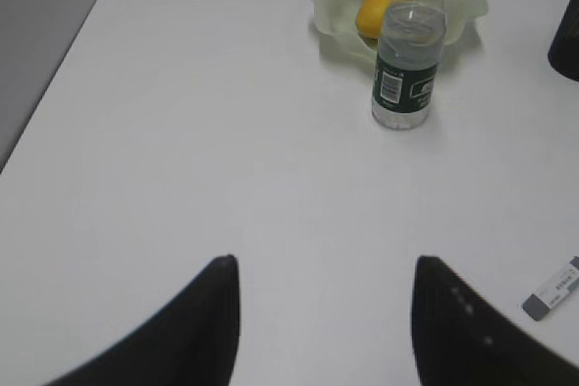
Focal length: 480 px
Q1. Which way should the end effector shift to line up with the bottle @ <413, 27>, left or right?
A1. right

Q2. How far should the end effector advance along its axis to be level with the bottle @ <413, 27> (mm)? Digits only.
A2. 323

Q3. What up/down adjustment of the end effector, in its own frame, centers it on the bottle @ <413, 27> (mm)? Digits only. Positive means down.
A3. -34

